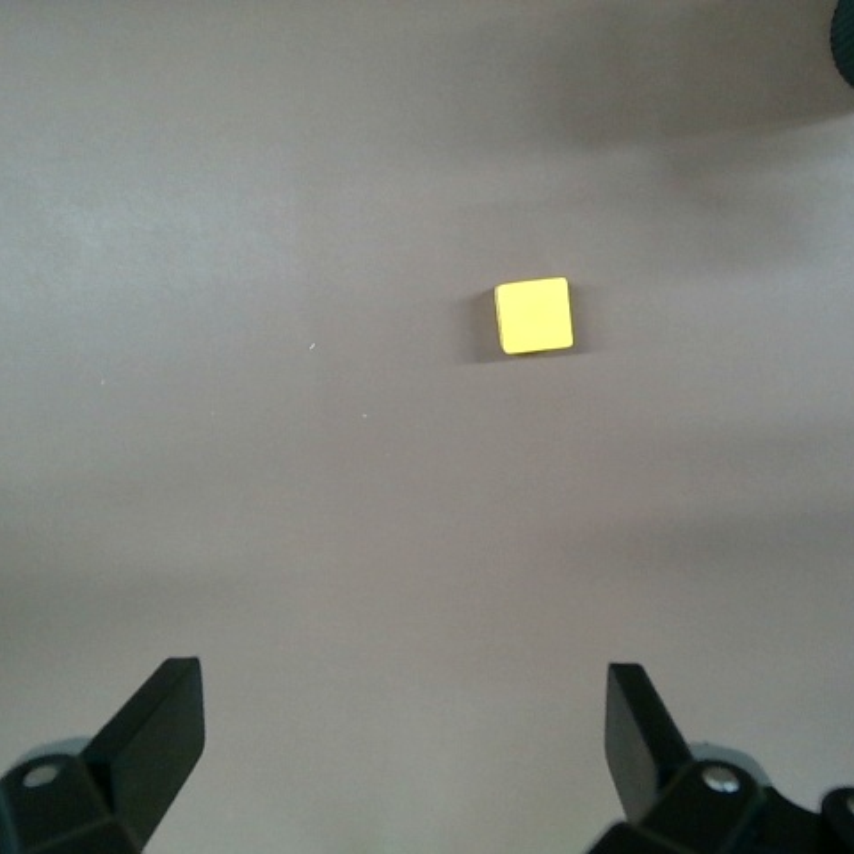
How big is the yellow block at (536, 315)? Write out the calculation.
Actual span ~ 5.1 cm
Edge pixels: (497, 319), (569, 312)
Span in pixels = sqrt((569 - 497)**2 + (319 - 312)**2) = 72 px
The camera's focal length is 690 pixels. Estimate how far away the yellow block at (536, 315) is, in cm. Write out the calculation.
Depth = focal length * actual span / span in pixels = 690 * 5.1 / 72 = 48.9 cm
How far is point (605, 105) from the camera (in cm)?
50.7
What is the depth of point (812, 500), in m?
0.559
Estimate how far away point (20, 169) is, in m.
0.524
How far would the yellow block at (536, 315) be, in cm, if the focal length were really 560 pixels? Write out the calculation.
Depth = focal length * actual span / span in pixels = 560 * 5.1 / 72 = 39.7 cm
